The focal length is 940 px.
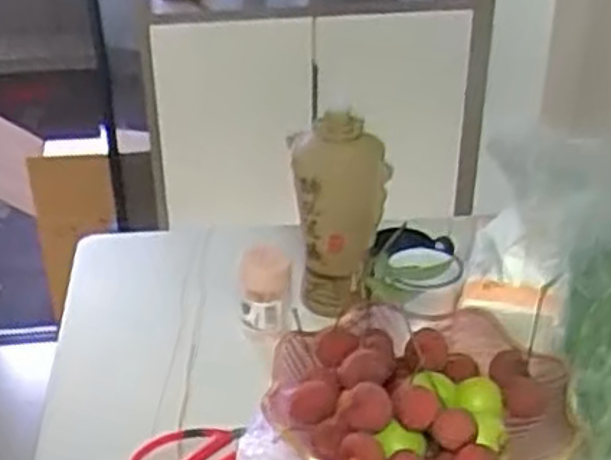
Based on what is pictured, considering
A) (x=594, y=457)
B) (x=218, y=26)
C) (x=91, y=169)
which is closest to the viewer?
(x=594, y=457)

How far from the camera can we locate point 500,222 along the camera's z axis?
885mm

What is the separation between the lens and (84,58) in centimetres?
267.4

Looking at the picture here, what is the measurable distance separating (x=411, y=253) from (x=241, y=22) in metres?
0.701

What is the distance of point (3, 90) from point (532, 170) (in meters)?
2.228

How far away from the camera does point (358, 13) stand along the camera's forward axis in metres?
1.489

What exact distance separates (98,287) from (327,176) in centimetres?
28.6

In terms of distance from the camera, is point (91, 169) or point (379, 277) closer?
point (379, 277)

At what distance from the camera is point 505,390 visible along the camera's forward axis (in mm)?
761

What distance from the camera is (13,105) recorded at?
9.073ft

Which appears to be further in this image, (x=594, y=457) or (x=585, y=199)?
(x=585, y=199)

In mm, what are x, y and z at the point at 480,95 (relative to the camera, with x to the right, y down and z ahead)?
(320, -243, 1766)

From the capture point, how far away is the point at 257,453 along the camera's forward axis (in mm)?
704

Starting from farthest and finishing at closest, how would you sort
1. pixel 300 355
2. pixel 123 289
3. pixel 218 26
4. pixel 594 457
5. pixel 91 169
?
pixel 91 169 > pixel 218 26 > pixel 123 289 > pixel 300 355 > pixel 594 457

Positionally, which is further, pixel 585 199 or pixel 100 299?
pixel 100 299

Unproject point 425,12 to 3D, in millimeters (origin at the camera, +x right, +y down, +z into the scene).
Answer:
(189, -340, 1528)

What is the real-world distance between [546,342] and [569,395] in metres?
0.089

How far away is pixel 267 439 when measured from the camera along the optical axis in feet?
2.318

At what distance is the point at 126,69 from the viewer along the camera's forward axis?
8.116ft

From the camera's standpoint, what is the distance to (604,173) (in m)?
0.836

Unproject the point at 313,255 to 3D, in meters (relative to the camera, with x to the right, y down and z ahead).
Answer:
(0.007, 0.025, 0.882)

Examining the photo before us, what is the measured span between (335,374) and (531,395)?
0.158 metres

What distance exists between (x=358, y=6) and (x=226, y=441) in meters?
0.950
